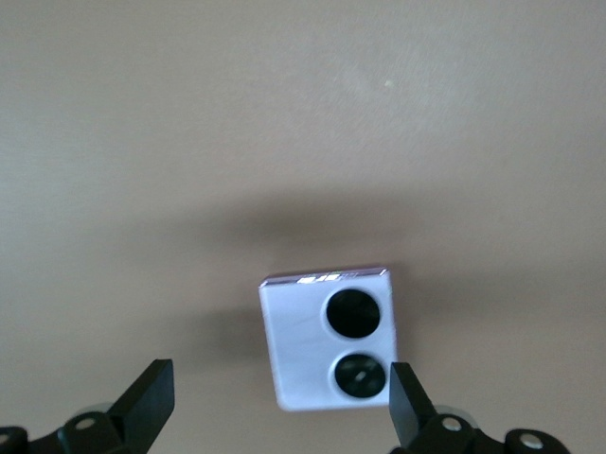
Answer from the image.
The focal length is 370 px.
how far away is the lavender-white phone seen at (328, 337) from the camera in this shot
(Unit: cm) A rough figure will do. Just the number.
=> 21
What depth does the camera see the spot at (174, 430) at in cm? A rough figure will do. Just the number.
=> 25
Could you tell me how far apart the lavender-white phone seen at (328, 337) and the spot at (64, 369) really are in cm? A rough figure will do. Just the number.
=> 18
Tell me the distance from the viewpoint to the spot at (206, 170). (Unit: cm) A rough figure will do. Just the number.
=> 21
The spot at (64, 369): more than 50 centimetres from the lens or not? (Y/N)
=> N.
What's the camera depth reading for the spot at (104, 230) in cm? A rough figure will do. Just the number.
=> 22
